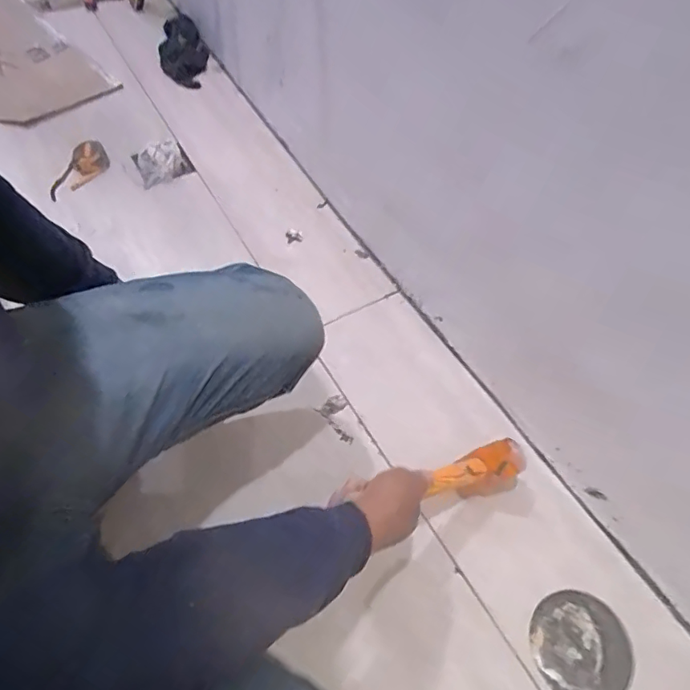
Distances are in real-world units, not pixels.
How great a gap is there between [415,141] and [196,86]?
0.722 m

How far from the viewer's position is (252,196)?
1073 mm

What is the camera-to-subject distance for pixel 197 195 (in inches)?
41.60

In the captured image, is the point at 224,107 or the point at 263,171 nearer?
the point at 263,171

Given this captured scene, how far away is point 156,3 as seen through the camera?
4.771 ft

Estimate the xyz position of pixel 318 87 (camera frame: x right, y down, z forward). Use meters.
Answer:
(-0.048, -0.462, 0.933)

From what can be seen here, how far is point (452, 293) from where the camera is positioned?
84.6 centimetres

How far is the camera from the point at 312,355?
0.579m

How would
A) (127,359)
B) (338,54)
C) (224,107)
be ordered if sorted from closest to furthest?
(127,359) < (338,54) < (224,107)

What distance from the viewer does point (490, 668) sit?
629mm

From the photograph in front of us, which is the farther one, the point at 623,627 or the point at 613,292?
the point at 623,627

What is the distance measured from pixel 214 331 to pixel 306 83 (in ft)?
2.187

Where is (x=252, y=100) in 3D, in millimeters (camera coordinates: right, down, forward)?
(-214, -564, 1200)

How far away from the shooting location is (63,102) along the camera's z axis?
123.6 centimetres

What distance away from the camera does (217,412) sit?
0.524 metres

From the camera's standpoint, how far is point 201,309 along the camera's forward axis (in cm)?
51.2

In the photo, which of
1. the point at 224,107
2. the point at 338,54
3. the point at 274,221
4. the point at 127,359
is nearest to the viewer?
the point at 127,359

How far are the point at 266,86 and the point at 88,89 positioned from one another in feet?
1.597

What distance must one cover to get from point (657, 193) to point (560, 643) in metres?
0.562

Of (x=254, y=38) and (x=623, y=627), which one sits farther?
(x=254, y=38)

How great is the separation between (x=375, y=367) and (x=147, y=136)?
0.752 m

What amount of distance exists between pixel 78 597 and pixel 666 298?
575 mm

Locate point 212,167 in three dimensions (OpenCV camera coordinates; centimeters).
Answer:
(-28.3, -37.8, 110.7)
